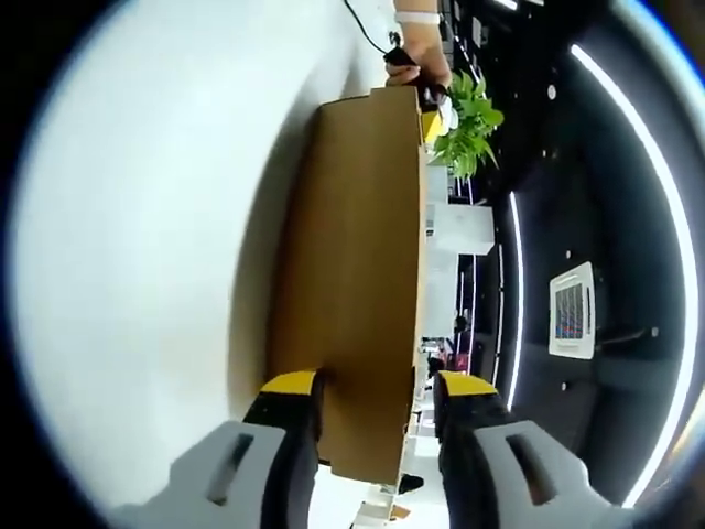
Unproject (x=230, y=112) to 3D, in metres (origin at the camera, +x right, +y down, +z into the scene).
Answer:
(-0.078, -0.090, 0.093)

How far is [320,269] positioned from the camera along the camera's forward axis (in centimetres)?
12.8

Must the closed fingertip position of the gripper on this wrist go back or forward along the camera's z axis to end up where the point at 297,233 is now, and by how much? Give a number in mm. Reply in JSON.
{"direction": "forward", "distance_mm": 25}

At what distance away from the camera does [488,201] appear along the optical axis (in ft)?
14.687

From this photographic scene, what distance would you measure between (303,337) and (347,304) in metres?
0.033

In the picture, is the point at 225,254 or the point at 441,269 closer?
the point at 225,254

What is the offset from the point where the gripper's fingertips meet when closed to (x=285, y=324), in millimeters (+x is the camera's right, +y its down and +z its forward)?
(-62, -21, 9)

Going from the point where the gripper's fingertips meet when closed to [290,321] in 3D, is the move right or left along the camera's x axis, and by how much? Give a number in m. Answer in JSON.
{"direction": "left", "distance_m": 0.058}

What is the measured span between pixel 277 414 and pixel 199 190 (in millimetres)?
106

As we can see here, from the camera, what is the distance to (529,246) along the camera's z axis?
10.514 ft

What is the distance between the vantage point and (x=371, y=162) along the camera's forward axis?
13.4 centimetres

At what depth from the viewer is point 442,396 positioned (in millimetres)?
91

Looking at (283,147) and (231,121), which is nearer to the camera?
(231,121)

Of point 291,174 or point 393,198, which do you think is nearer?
point 393,198

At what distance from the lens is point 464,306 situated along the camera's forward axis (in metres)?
5.192

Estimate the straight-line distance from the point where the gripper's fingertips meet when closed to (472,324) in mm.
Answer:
5576

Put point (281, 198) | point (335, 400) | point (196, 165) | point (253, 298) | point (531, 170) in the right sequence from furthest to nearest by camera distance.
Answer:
point (531, 170)
point (281, 198)
point (253, 298)
point (335, 400)
point (196, 165)

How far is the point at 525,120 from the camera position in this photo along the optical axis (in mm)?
2591

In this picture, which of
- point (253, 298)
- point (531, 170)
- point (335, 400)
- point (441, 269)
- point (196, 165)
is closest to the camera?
point (196, 165)

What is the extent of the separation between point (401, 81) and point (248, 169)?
0.255 metres

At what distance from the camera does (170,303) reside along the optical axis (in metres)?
0.075

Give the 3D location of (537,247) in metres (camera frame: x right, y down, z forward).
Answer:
(2.702, -0.362, 2.982)

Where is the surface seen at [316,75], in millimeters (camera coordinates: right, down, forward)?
(-51, -196, 169)

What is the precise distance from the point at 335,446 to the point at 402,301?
0.090 meters

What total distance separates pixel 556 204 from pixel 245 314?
3635 millimetres

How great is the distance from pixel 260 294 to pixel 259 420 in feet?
0.294

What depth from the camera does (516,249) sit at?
144.96 inches
